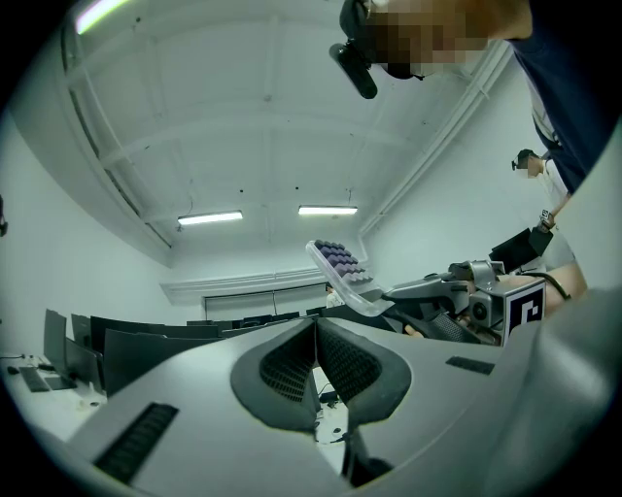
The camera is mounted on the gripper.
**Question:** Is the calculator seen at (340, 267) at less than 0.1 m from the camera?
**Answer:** No

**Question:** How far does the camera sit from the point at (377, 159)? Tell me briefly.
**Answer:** Somewhere near 2.34 m.

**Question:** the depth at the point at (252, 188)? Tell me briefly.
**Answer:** 2.47 m.

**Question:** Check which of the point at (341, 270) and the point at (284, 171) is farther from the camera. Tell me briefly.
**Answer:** The point at (284, 171) lies farther out.

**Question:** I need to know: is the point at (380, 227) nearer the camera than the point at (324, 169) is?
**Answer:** No

